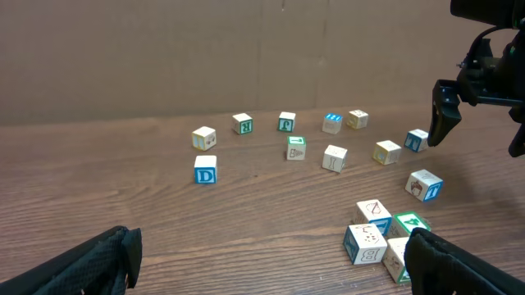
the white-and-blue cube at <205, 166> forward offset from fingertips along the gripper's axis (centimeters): 25
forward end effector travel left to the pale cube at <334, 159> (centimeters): 30
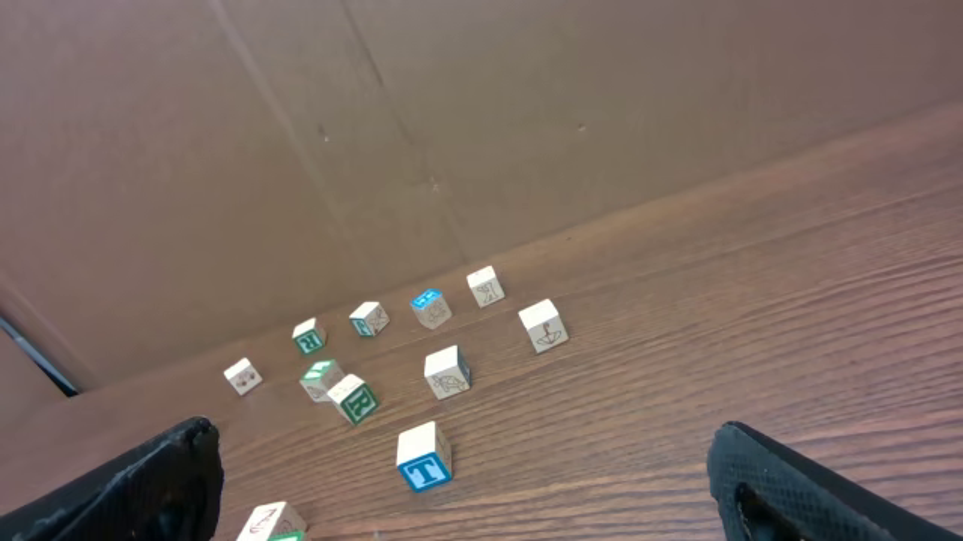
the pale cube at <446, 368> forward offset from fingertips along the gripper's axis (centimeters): 26
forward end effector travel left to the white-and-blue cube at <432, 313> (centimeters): 39
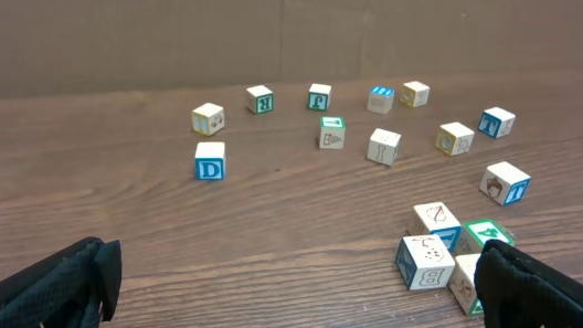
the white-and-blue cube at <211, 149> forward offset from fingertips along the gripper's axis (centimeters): 27
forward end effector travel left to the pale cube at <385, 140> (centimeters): 30
